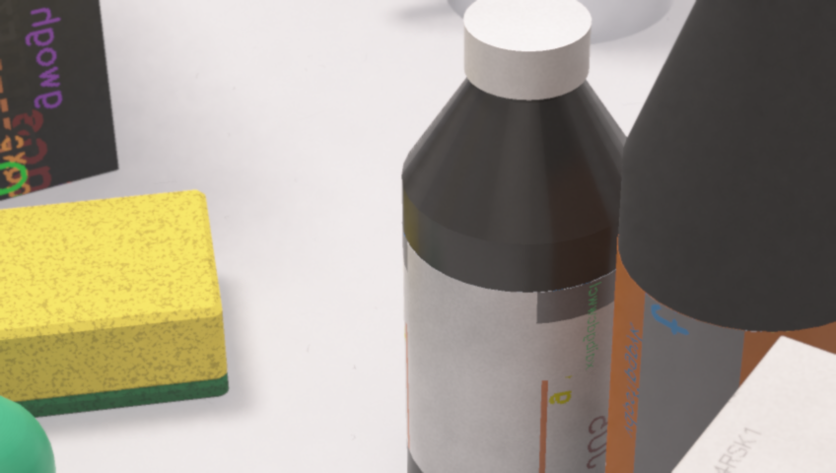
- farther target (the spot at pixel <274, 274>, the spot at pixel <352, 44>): the spot at pixel <352, 44>
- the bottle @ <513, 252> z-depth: 48cm
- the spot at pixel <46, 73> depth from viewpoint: 65cm
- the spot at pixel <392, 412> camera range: 58cm
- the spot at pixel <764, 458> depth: 31cm
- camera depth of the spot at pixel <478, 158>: 48cm
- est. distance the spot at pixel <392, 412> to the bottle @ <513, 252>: 12cm
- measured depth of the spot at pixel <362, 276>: 63cm
